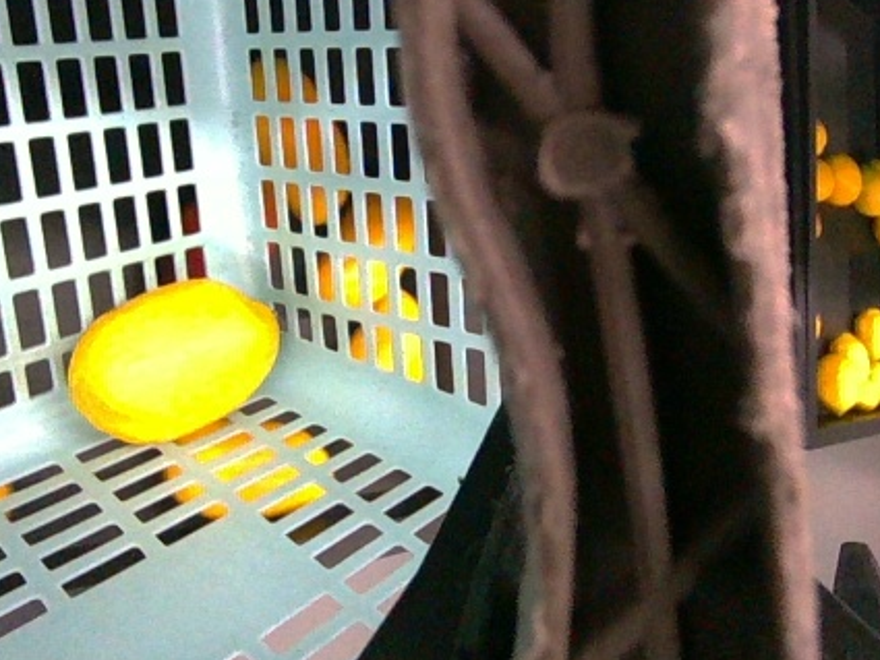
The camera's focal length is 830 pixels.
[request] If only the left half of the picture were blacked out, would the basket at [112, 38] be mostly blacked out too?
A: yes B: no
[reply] A
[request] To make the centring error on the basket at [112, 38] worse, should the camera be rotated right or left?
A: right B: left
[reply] A
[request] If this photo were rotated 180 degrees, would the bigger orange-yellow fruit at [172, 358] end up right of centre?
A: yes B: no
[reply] A
